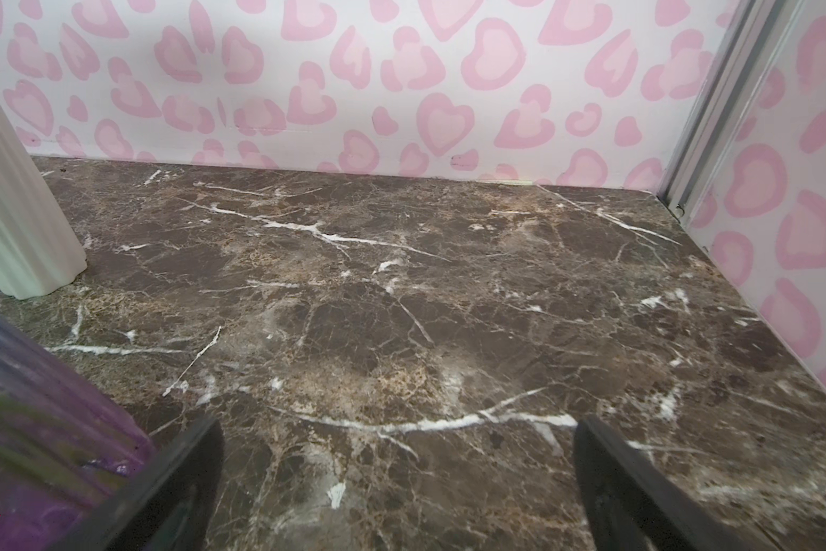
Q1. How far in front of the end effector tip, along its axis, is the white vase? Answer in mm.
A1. Roughly 173 mm

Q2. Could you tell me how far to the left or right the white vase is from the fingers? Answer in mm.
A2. 287 mm left

